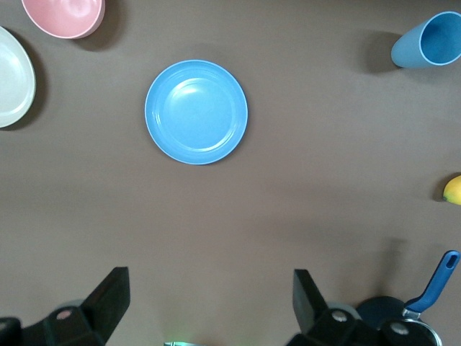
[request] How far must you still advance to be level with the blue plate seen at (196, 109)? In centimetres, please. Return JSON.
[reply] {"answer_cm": 41.1}
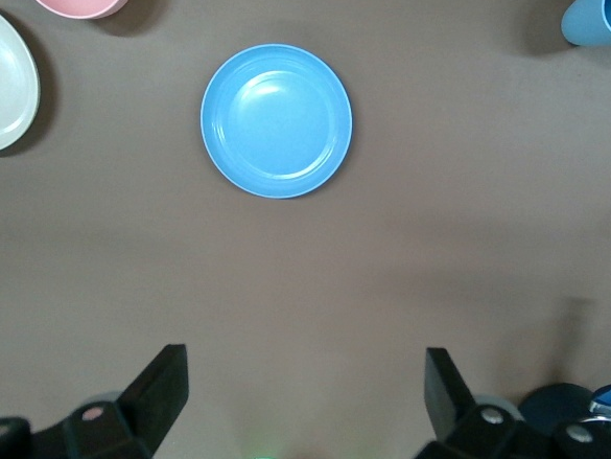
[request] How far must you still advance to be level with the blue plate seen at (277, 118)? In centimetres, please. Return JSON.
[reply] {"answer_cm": 40.4}
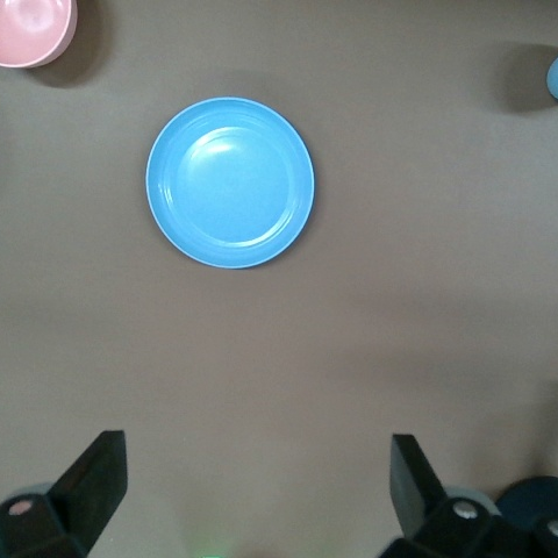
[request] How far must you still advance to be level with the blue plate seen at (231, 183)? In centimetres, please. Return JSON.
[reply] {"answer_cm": 40.5}
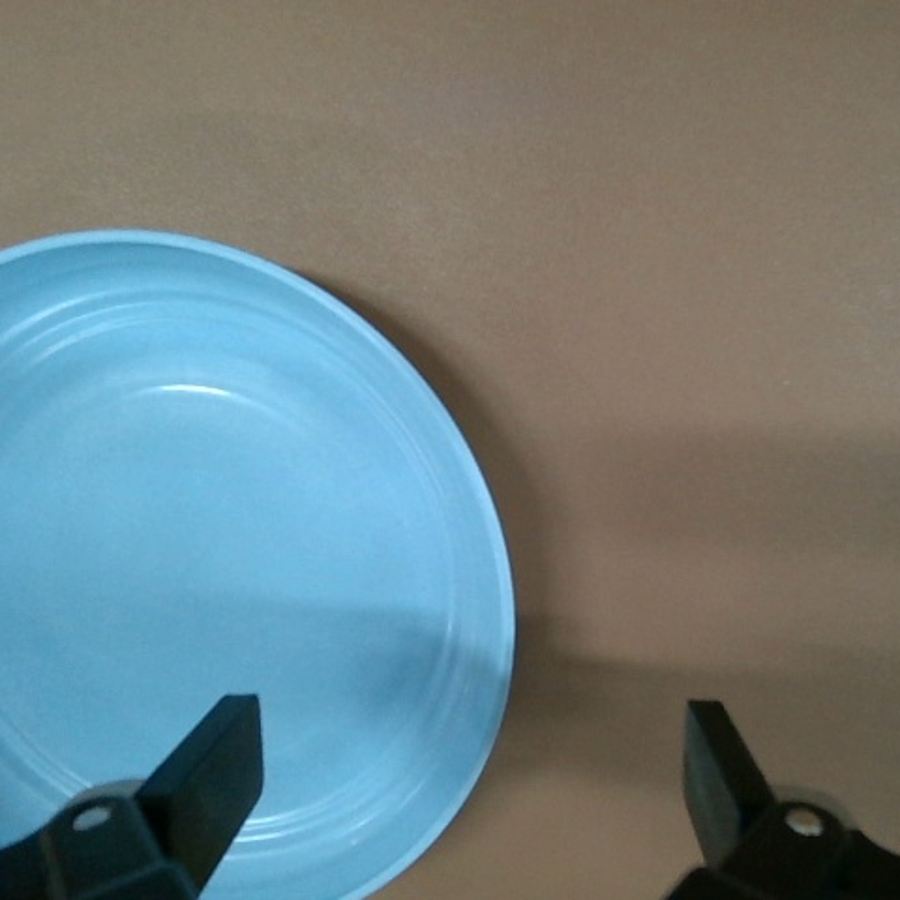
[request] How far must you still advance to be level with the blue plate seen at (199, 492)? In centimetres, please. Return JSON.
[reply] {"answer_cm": 4.9}
